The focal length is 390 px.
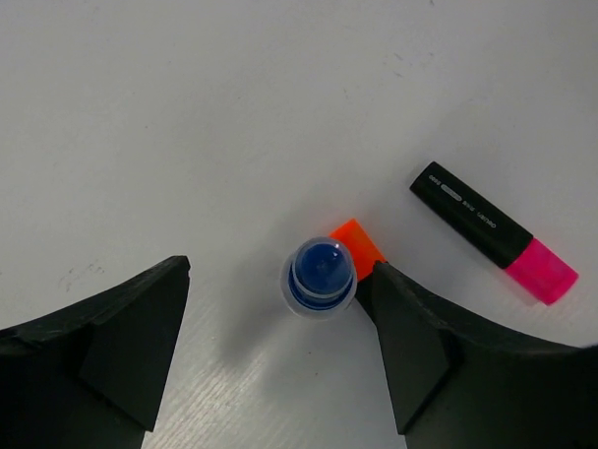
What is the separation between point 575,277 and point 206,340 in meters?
0.21

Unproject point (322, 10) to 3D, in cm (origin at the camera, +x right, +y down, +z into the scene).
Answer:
(1.6, -15.3, 27.6)

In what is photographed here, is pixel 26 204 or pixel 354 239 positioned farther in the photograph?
pixel 26 204

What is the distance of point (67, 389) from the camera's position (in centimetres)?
7.2

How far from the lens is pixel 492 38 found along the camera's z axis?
269 mm

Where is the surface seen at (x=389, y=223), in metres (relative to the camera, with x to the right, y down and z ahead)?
(0.056, -0.001, 0.240)

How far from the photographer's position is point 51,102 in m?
0.26

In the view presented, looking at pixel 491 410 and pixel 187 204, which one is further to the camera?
pixel 187 204

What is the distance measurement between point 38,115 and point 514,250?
31.6 cm

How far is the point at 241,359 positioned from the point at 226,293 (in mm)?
39

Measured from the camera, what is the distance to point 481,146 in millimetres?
251

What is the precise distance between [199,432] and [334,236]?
5.29 inches

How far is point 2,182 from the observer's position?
0.25m

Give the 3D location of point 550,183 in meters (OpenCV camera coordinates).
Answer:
(0.159, -0.026, 0.245)

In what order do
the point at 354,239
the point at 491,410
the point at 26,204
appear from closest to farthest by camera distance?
the point at 491,410 → the point at 354,239 → the point at 26,204

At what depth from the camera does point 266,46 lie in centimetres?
26.9

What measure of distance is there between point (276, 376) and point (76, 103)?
0.22 metres

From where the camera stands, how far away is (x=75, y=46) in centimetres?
27.1

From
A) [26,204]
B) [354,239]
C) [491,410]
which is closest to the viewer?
[491,410]

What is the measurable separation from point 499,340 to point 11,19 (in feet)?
1.19

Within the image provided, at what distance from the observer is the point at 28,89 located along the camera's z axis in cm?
26.4

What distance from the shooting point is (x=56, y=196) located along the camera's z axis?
246 mm
